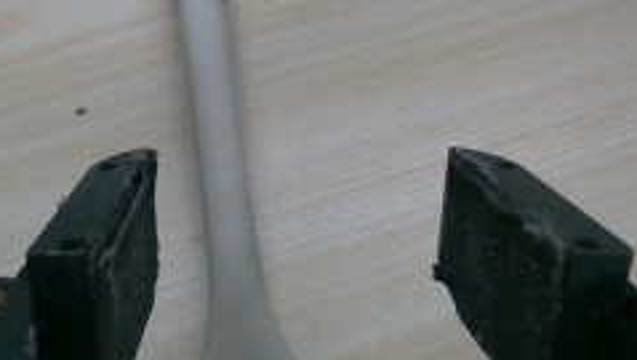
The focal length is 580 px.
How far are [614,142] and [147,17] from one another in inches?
6.08

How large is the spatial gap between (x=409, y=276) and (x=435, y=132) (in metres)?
0.047

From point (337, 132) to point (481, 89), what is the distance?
50 millimetres

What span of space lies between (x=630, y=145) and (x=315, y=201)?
0.101 meters

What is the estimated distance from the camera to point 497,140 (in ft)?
0.608

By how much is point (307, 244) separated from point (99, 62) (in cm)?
8.8

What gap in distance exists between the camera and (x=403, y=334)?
0.520 ft

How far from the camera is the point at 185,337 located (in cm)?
15.1

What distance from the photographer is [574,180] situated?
18.4 cm

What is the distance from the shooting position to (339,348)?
0.508 ft

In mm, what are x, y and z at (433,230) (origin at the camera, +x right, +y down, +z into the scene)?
(32, 14, 171)

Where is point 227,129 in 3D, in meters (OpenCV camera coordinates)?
(-0.027, -0.015, 0.166)

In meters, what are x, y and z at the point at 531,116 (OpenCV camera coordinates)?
(0.067, -0.021, 0.191)

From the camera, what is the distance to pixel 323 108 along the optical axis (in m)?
0.182

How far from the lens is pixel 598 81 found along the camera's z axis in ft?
0.655

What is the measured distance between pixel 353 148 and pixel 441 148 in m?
0.027

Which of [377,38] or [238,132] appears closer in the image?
[238,132]

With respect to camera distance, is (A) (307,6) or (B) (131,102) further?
(A) (307,6)

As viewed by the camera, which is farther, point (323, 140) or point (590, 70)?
point (590, 70)

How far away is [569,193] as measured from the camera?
18.1 centimetres

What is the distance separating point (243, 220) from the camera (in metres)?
0.159
